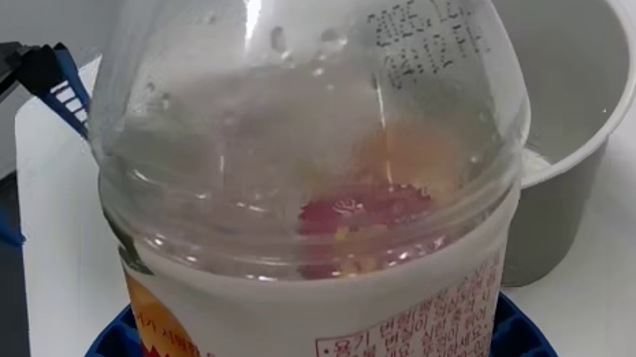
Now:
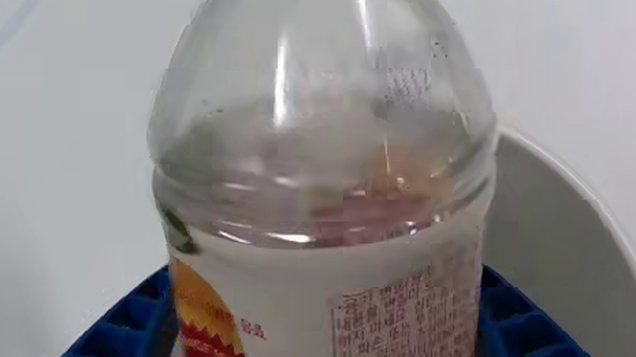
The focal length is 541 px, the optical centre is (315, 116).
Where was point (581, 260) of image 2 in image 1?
[595, 39]
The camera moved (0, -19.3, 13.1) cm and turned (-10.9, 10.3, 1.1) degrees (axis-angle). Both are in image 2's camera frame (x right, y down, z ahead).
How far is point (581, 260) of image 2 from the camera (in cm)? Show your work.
Same point in image 1: (595, 39)
Lens distortion: small
Without the rotation = (595, 39) rotated by (10.9, -10.3, -1.1) degrees = (488, -65)
Disparity in y = -65 - 260 = -325 px
Pixels from centre = -65 - 116 = -181 px
Depth = (focal length * move down - pixels from centre * move ahead) / disparity = (541 * (-19.3) - (-181) * 13.1) / (-325) = (-10441.3 - (-2371.1)) / (-325) = -8070.2 / (-325) = 24.8 cm
